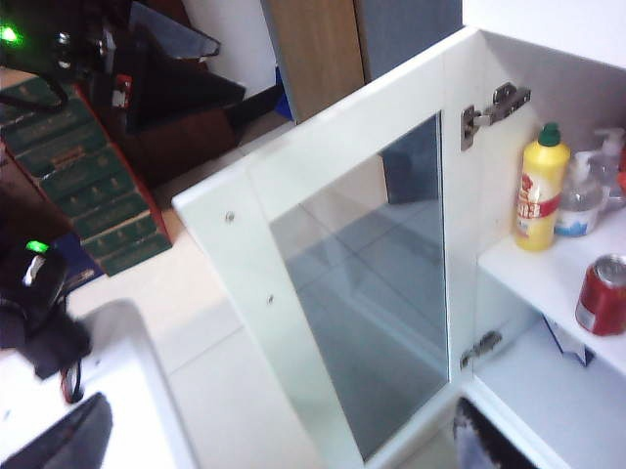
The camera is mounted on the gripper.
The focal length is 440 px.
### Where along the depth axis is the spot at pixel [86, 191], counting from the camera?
approximately 56.6 inches

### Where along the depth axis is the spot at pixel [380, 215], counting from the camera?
approximately 22.9 inches

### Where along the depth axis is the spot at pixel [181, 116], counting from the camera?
approximately 11.5 inches

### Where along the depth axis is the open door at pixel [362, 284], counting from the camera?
approximately 25.1 inches

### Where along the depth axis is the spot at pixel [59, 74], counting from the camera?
approximately 10.7 inches

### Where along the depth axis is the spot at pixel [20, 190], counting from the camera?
approximately 63.4 inches

